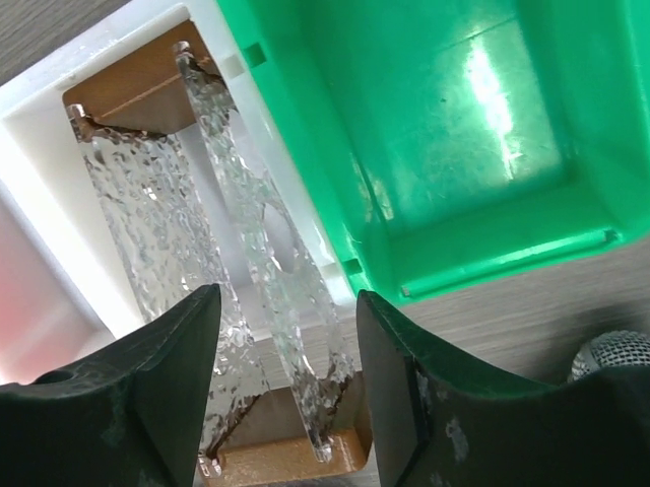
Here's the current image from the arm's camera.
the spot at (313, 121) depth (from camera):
7.0 in
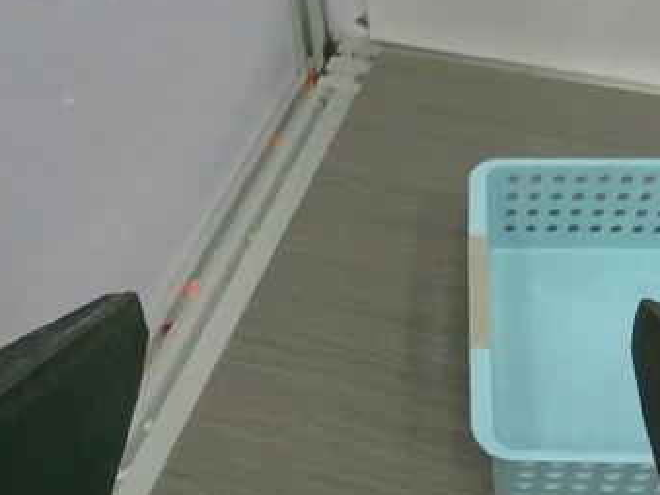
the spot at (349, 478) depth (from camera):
19.9 in
